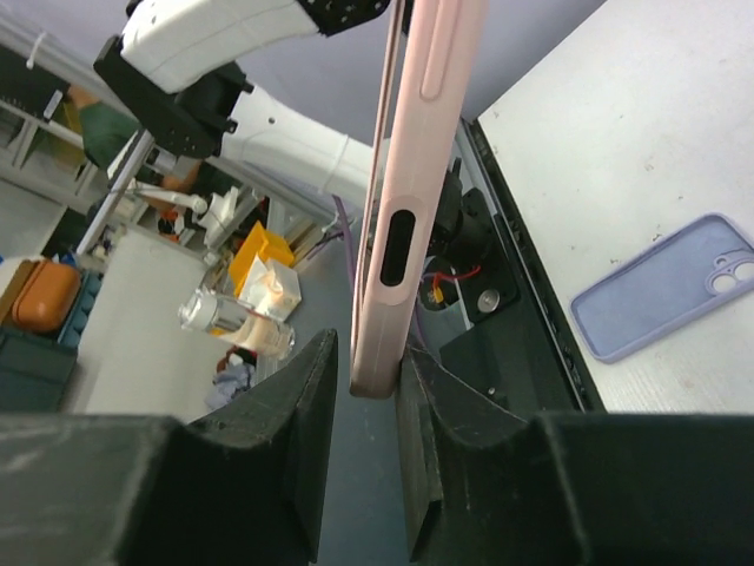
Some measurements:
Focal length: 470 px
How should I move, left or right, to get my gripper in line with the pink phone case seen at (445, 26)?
right
